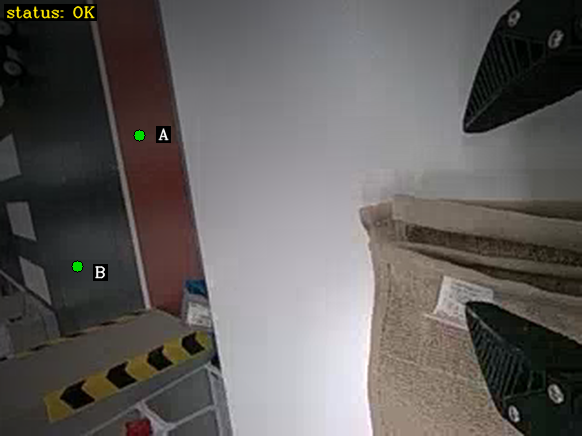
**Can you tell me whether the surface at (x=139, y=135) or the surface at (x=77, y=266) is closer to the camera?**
surface at (x=139, y=135)

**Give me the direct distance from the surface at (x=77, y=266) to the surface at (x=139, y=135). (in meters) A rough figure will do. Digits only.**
2.5

